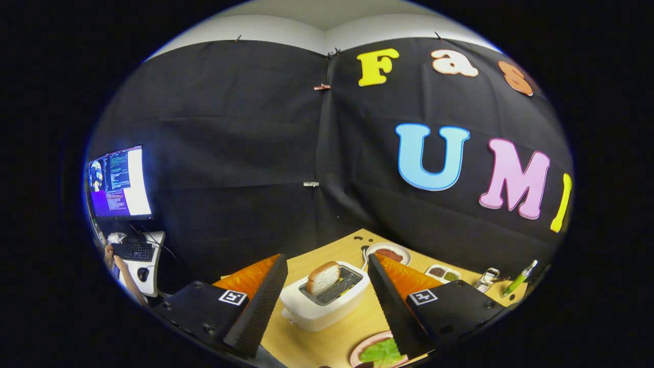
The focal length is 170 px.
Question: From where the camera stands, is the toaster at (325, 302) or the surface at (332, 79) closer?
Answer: the toaster at (325, 302)

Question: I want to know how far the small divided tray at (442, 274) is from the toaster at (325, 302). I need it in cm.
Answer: 50.1 centimetres

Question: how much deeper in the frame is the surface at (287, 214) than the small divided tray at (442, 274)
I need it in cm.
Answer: 49.1 centimetres

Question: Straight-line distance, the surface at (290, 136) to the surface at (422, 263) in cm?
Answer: 97.4 centimetres

